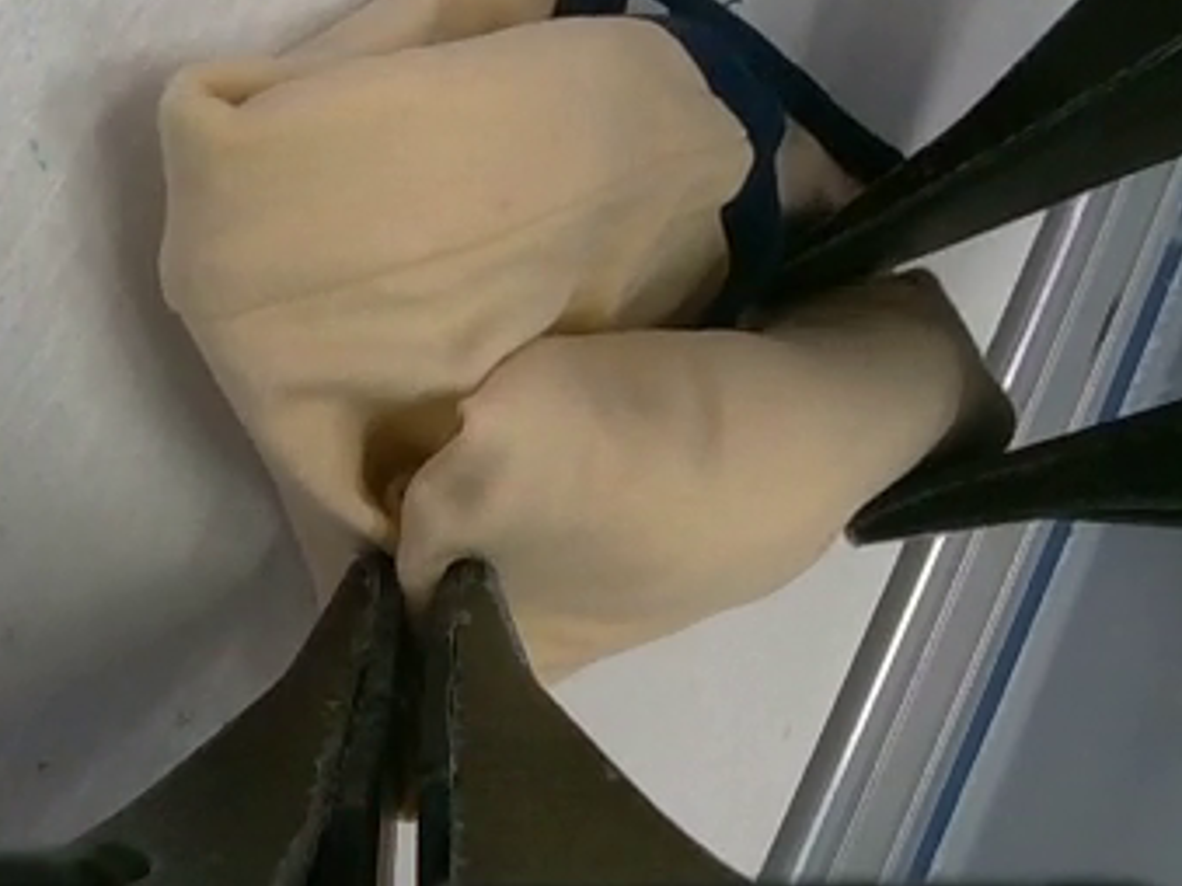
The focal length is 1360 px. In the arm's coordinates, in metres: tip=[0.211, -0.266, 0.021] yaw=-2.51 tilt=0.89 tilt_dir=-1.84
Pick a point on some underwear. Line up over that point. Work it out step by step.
Underwear: pixel (521, 343)
Spot straight below the gripper: (353, 535)
Gap right in the picture ≈ 0.008 m
Gap up in the picture ≈ 0.026 m
Picture right, in the arm's axes = (cos(yaw), sin(yaw)) = (cos(-2.51), sin(-2.51)) = (-0.807, -0.590)
Picture up, in the arm's axes = (-sin(yaw), cos(yaw)) = (0.590, -0.807)
Move = gap right × picture right + gap up × picture up = 0.008 × (-0.807, -0.590) + 0.026 × (0.590, -0.807) = (0.009, -0.026) m
New position = tip + move = (0.211, -0.266) + (0.009, -0.026) = (0.220, -0.292) m
Length of the move = √(0.009² + (-0.026)²) = 0.028 m
Lined up before moving (within 0.02 m)? 0.028 ≥ 0.02, so no
